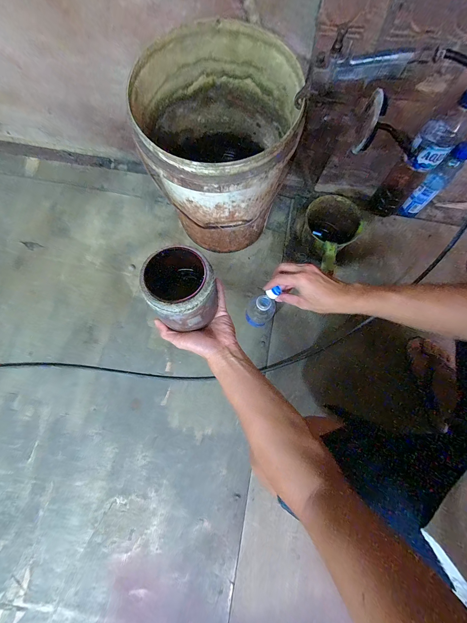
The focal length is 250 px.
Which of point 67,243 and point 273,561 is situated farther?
point 67,243

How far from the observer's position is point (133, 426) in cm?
65.1

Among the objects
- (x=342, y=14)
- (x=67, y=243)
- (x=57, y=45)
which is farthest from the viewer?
(x=67, y=243)

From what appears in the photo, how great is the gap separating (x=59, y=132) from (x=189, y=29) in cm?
55.3

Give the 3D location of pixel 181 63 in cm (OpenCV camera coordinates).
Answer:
(-10.2, -49.1, 50.1)

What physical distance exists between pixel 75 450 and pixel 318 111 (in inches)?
35.74

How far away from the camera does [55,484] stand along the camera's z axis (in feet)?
2.05

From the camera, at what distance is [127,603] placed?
0.57m

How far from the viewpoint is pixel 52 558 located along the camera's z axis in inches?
22.88

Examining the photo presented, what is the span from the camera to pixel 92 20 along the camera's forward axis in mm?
497

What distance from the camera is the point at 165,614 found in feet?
1.86

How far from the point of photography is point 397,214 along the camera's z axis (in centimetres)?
79.2

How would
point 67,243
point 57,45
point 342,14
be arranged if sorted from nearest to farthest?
point 342,14
point 57,45
point 67,243

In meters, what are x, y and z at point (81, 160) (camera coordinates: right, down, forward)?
(-0.502, -0.498, 0.833)

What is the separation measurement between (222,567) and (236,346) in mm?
556

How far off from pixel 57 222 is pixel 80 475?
28.07 inches

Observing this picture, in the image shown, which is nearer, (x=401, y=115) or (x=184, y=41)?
(x=184, y=41)

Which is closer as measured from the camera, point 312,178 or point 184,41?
point 184,41

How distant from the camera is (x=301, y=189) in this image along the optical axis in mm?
830

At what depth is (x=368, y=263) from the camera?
30.21 inches

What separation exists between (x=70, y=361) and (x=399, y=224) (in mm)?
1051

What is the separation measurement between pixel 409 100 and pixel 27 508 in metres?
1.30

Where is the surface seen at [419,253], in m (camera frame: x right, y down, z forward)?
(0.575, -0.180, 0.783)
